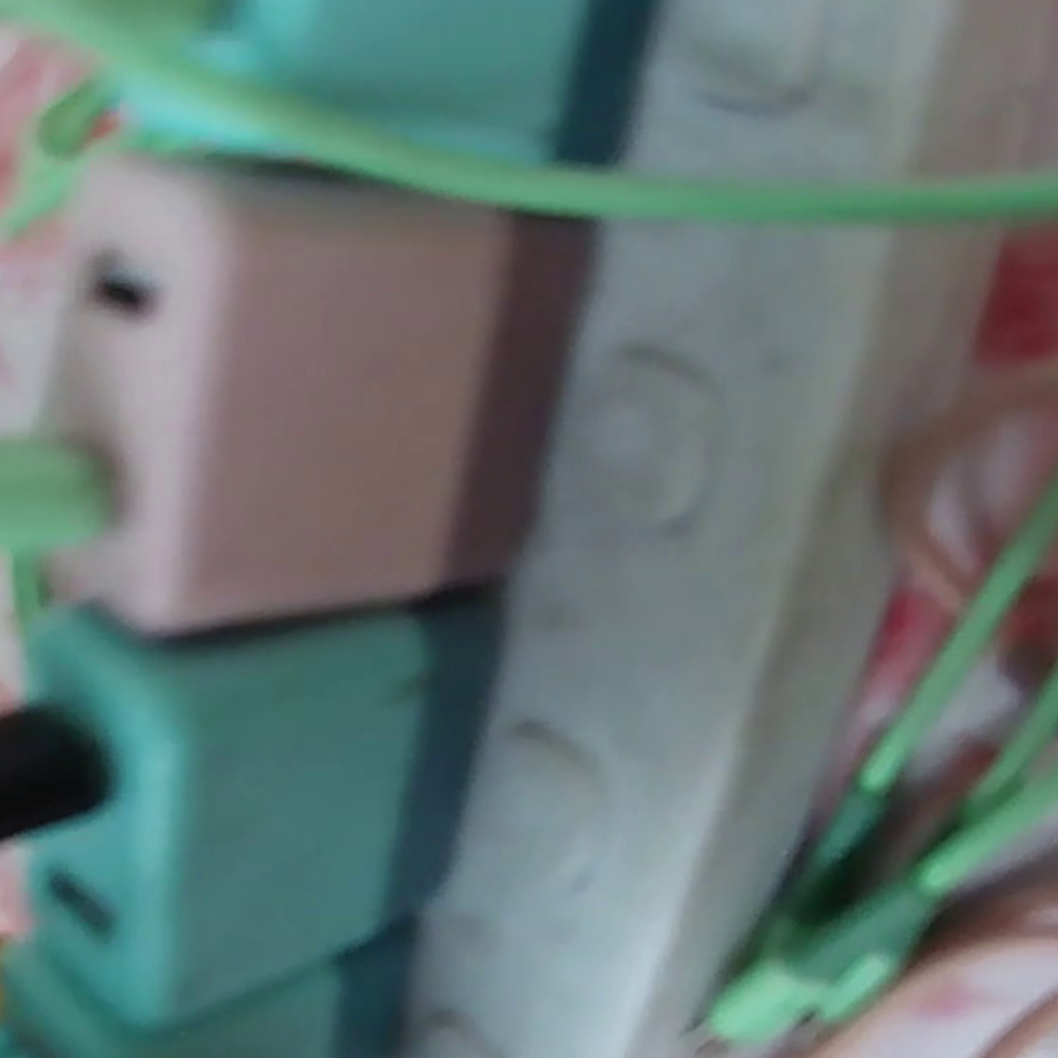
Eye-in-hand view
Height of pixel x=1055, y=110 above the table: 0 mm.
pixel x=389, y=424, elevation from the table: 54 mm.
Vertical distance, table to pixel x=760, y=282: 31 mm.
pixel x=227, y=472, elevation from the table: 70 mm.
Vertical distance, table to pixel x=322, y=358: 63 mm.
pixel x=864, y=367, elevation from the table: 29 mm.
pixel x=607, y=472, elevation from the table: 32 mm.
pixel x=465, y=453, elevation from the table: 44 mm.
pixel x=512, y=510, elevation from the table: 36 mm.
